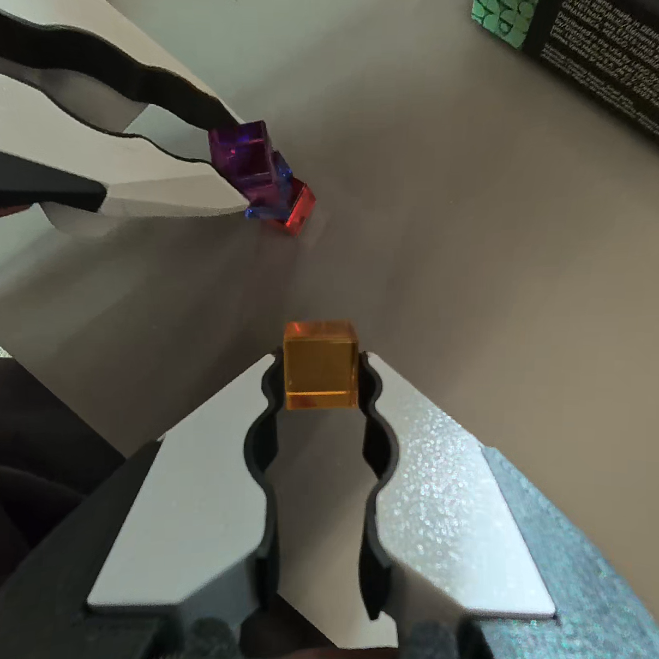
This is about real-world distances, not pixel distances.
measured distance the spot at (x=181, y=393) to the spot at (x=100, y=408) ... 6 cm
distance from camera to the spot at (x=311, y=346) ... 14 cm
viewer distance to the spot at (x=547, y=6) ... 21 cm
viewer distance to the spot at (x=181, y=393) ... 27 cm
depth at the spot at (x=468, y=425) ... 24 cm
